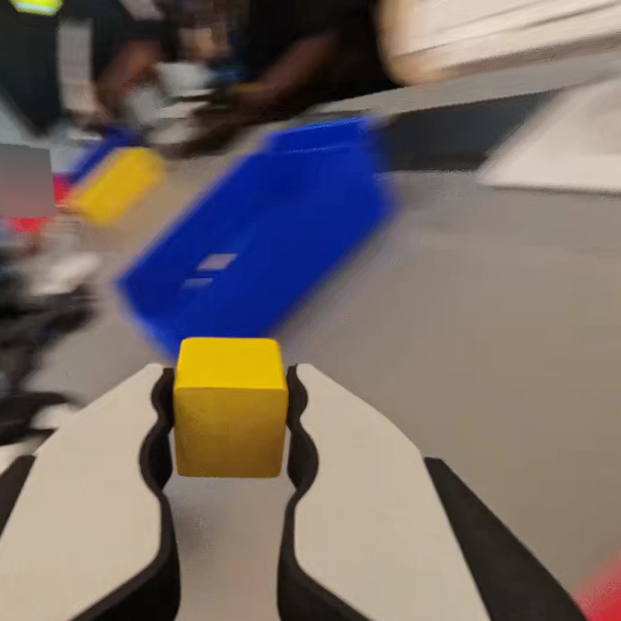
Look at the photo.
What's the range from the camera to the yellow block located at (230, 407)? Measure in cm.
Answer: 11.2 centimetres
When you look at this picture and think about how far things are from the camera, which would you say is nearer, the grey table located at (553, 331) or pixel (548, 603)?
Answer: Pixel (548, 603)
camera to pixel (505, 576) longer than camera to pixel (433, 115)? Reply YES or NO.
Answer: NO
Compare the depth of pixel (578, 285) and pixel (416, 44). Which is farther?
Answer: Pixel (416, 44)
